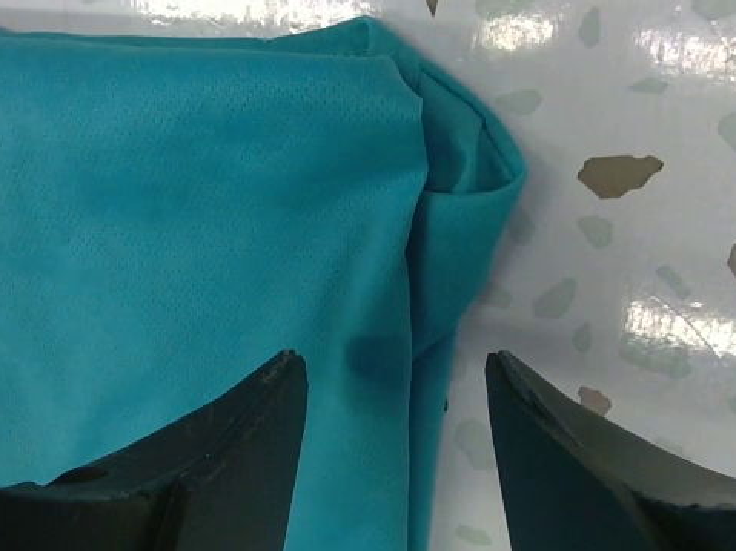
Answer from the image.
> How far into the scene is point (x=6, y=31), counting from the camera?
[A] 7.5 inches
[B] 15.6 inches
[A] 7.5 inches
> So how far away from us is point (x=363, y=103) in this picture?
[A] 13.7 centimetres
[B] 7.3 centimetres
[A] 13.7 centimetres
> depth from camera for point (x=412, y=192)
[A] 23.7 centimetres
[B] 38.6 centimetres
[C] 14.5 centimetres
[C] 14.5 centimetres
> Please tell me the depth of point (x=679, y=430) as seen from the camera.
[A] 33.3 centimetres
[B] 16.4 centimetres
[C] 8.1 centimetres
[B] 16.4 centimetres
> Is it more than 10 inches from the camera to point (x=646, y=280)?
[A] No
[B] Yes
[A] No
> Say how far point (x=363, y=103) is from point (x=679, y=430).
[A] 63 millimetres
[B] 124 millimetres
[B] 124 millimetres
